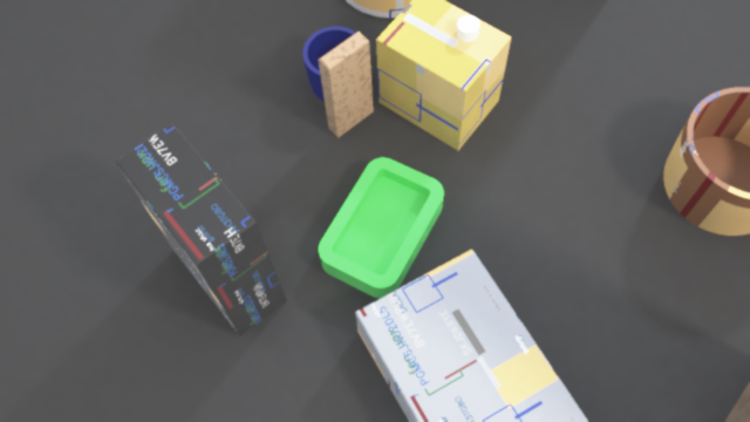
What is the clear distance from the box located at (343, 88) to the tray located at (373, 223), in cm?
3.6

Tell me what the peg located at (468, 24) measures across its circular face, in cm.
1.3

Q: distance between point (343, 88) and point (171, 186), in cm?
14.1

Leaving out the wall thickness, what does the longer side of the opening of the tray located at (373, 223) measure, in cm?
6.4

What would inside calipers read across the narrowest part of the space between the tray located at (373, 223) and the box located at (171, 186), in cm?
2.9

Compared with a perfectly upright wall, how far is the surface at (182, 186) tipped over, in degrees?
90

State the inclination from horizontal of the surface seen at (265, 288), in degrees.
90

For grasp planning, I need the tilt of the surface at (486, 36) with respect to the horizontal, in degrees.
0

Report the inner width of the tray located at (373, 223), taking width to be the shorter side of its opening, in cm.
3.6

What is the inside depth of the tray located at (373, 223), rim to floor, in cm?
1.0

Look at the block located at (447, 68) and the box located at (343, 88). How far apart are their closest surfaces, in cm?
0.8

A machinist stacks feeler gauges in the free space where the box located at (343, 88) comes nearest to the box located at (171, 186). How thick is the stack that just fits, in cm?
9.4

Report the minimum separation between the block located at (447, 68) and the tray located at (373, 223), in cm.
3.5

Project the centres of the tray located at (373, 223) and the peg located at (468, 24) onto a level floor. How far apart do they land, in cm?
11.2

